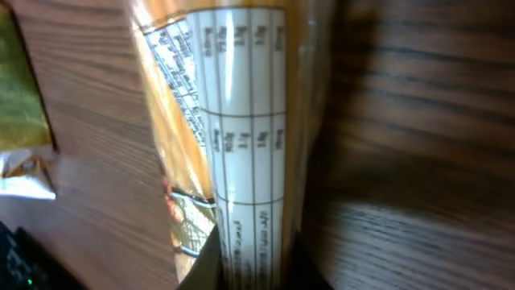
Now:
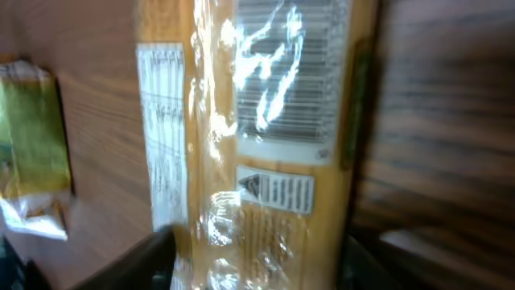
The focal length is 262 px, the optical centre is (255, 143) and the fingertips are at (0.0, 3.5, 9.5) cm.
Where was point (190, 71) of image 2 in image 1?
out of view
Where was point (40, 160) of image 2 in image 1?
[10, 110]
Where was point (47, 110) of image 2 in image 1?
[7, 50]
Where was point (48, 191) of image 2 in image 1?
[26, 147]
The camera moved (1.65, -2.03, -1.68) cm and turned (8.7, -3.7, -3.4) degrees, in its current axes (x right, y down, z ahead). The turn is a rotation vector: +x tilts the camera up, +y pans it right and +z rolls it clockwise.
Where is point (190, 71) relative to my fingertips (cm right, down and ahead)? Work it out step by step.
Match in image 1: out of view, so can't triangulate
Depth by eye ~ 8.1 cm
Right of the camera = (x - centre x) * depth / focal length = (190 - 255) * 8.1 / 262 = -2.0 cm
Down from the camera = (y - centre y) * depth / focal length = (71 - 143) * 8.1 / 262 = -2.2 cm
From the fingertips = (right, down, depth) - fingertips = (-2.0, -2.2, 8.1) - (0.0, 3.5, 9.5) = (-2.0, -5.7, -1.4) cm
Would closing now pinch that exact spot? no
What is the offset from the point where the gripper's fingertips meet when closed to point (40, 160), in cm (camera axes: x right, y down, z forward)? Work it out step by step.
Match in image 1: (10, 110)
Lens distortion: small
With the camera's turn undone = (10, 110) rotated by (-8.7, 3.7, 3.4) degrees = (43, 138)
Disparity in y = 138 - 160 = -22 px
Pixels from centre = 138 - 143 = -5 px
Depth = (focal length * move down - pixels from centre * move ahead) / disparity = (262 * (-2.03) - (-5) * (-1.68)) / (-22) = (-531.86 - 8.4) / (-22) = -540.26 / (-22) = 24.6 cm
Right of the camera ~ -20.4 cm
Down from the camera ~ 1.6 cm
From the fingertips = (right, down, depth) - fingertips = (-20.4, 1.6, 24.6) - (0.0, 3.5, 9.5) = (-20.4, -1.9, 15.1) cm
Would closing now pinch that exact spot? no
